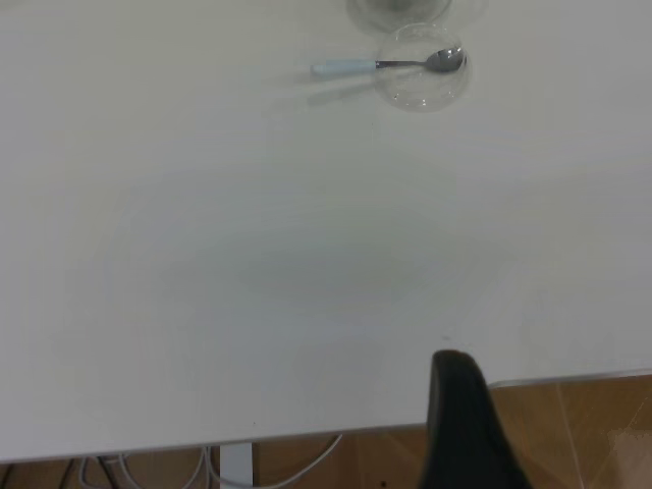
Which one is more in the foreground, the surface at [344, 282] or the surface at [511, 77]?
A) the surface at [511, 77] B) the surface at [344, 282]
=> B) the surface at [344, 282]
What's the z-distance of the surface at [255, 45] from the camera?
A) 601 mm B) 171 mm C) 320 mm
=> A) 601 mm
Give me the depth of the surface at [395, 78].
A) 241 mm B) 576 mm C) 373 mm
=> B) 576 mm
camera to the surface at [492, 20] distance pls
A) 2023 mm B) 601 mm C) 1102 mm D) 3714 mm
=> B) 601 mm
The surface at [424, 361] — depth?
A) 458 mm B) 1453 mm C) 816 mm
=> A) 458 mm
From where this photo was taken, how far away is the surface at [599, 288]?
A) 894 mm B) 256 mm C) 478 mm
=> C) 478 mm
